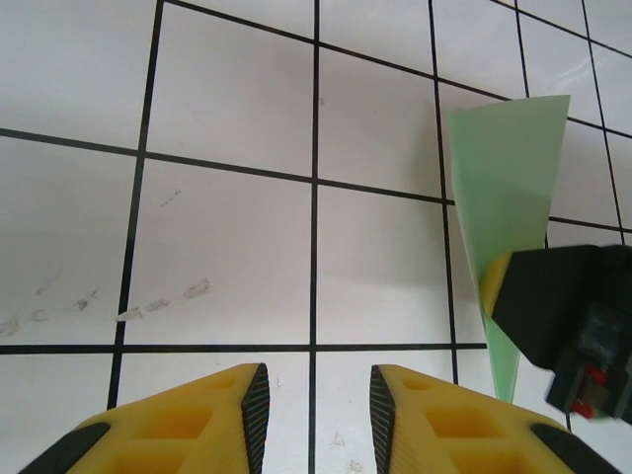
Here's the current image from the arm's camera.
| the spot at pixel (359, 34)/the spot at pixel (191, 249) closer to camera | The spot at pixel (191, 249) |
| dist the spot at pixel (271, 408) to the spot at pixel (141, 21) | 0.23 m |
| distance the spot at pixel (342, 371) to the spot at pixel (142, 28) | 0.23 m |
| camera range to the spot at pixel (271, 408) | 0.21 m |
